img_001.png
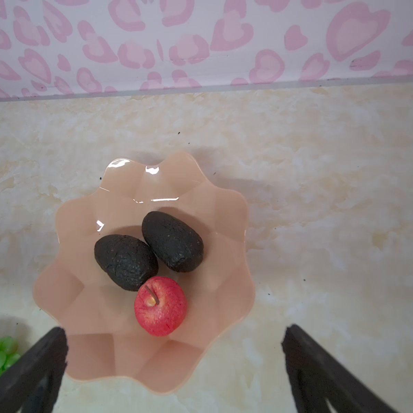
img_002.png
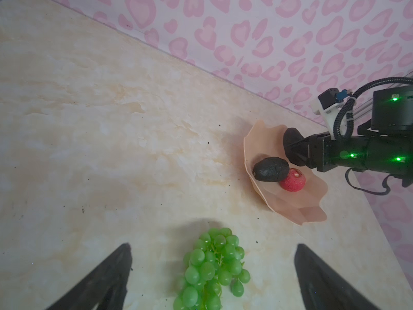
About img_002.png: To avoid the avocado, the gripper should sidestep left.
